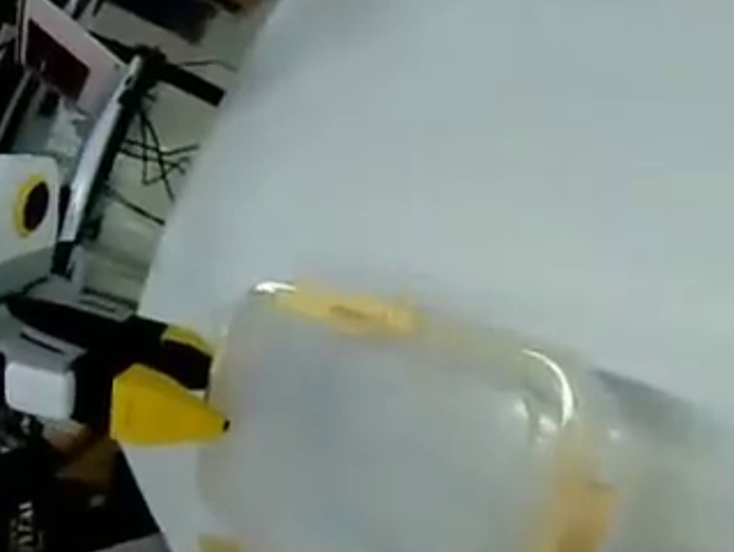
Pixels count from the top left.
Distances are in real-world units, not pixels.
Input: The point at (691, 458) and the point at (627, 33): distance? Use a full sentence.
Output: Measured point to point, the point at (691, 458) and the point at (627, 33) are 20.3 cm apart.
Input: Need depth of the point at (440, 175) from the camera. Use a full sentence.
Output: In this image, the depth of the point at (440, 175) is roughly 26.0 cm.
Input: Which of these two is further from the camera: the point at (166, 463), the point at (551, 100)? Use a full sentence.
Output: Comparing the point at (166, 463) with the point at (551, 100), the object at greater depth is the point at (166, 463).
